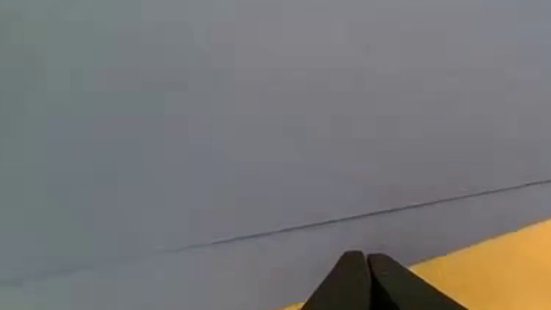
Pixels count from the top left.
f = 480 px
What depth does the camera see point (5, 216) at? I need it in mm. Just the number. 130
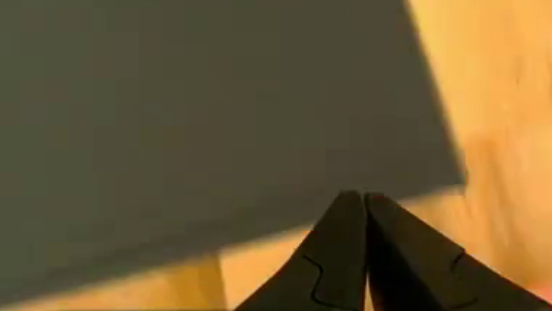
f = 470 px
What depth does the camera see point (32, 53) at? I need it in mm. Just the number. 204
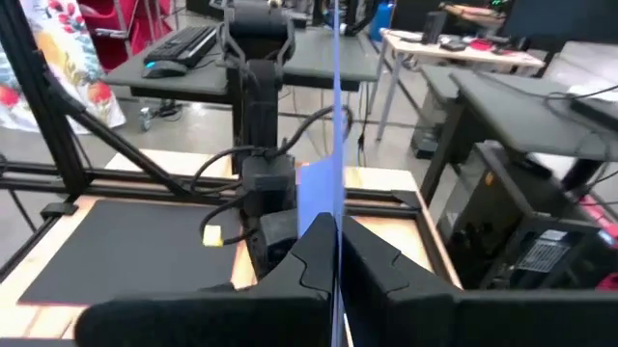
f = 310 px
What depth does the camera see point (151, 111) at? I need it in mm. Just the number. 2463
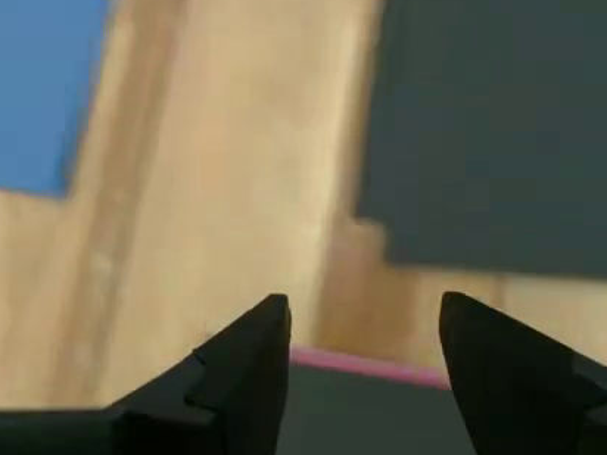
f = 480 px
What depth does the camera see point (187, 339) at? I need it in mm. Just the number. 164
